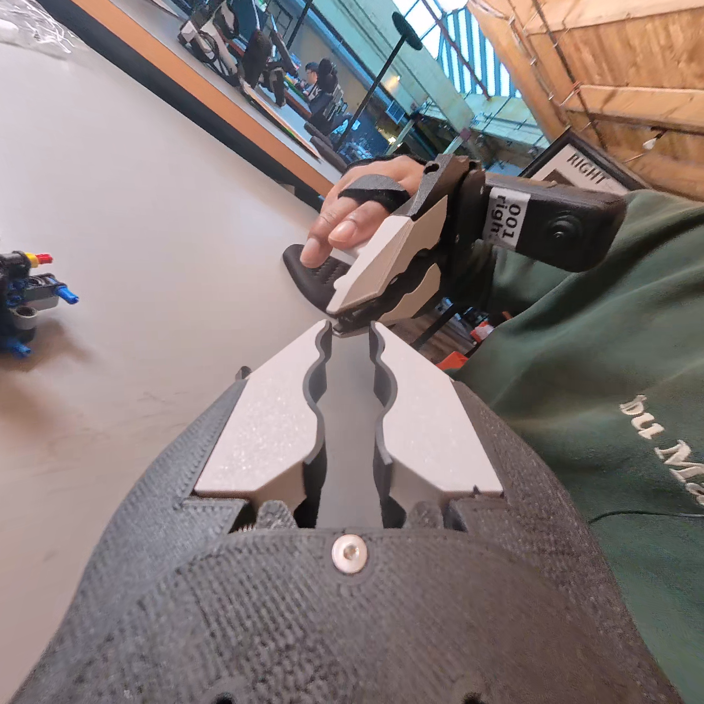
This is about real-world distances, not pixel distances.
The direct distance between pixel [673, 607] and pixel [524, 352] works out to 0.195 m.
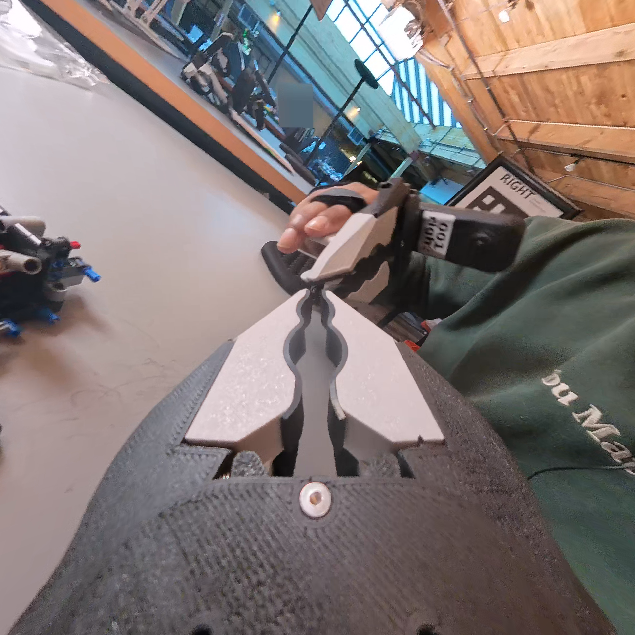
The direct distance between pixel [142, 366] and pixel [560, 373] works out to 0.303 m.
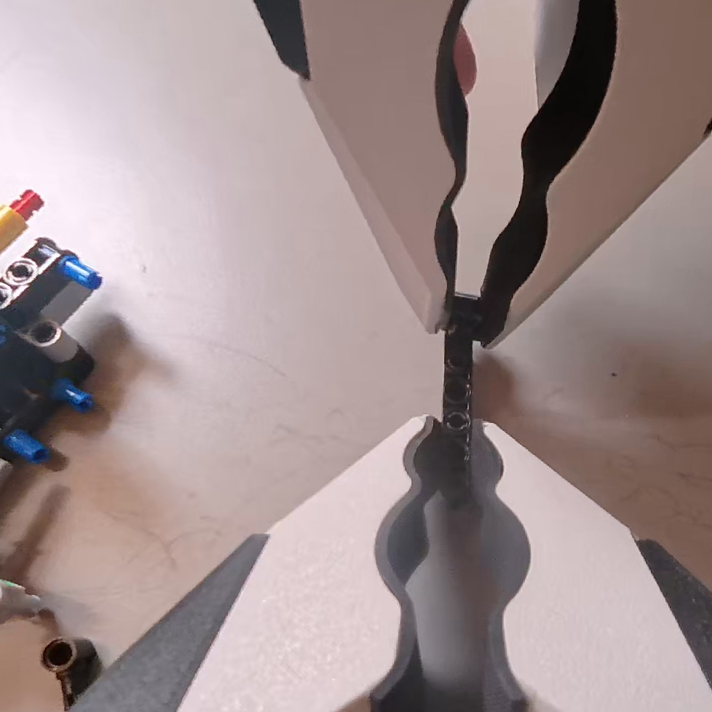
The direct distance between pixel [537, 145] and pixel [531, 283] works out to 0.024 m.
